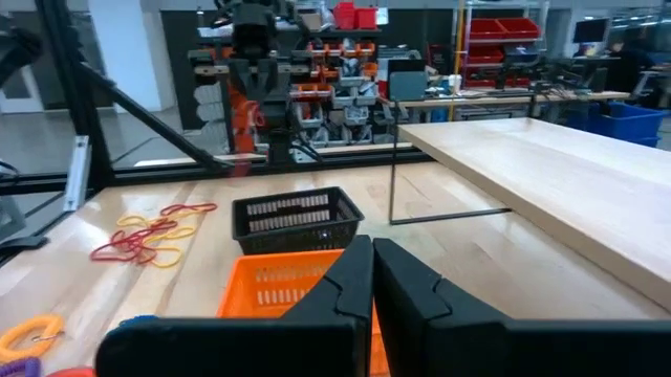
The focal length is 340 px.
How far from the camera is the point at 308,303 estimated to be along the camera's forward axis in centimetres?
6.3

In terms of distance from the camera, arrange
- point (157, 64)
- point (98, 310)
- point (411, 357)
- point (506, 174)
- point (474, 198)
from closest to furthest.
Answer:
point (411, 357)
point (506, 174)
point (98, 310)
point (474, 198)
point (157, 64)

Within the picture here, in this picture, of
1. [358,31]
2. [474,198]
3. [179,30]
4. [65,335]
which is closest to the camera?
[65,335]

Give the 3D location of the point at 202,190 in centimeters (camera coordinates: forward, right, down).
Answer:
(66.7, -26.6, 0.0)

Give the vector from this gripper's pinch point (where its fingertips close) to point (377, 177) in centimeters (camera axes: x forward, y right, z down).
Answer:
(59.1, 7.3, -4.5)

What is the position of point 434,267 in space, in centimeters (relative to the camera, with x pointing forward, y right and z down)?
(40.2, 11.6, 9.2)

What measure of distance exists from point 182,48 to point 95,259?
3.340 m

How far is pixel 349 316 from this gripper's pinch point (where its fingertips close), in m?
0.052

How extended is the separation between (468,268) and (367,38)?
6.843ft

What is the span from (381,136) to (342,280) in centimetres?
257.6

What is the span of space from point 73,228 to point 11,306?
18.9 centimetres

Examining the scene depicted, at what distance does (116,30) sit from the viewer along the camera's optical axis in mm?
3431

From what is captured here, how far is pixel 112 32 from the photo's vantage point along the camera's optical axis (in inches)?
135.09

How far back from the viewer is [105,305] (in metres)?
0.357

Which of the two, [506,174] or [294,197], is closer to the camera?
[506,174]

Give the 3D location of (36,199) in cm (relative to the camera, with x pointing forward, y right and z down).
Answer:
(68.9, -62.2, 1.9)

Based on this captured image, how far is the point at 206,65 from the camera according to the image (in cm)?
50.1

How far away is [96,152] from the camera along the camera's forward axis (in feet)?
2.176

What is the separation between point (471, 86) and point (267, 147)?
2530mm

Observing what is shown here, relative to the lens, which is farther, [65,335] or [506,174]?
[65,335]

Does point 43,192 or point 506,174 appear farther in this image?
point 43,192

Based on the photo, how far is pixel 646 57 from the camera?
3240 mm

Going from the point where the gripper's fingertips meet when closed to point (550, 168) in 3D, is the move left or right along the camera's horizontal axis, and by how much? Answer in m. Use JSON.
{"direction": "right", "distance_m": 0.161}

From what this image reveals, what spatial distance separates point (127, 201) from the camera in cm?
62.3

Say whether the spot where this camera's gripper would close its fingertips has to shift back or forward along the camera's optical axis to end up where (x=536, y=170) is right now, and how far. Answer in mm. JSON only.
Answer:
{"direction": "forward", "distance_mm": 157}

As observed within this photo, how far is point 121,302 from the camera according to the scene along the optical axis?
36.0cm

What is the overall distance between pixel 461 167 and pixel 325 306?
264 millimetres
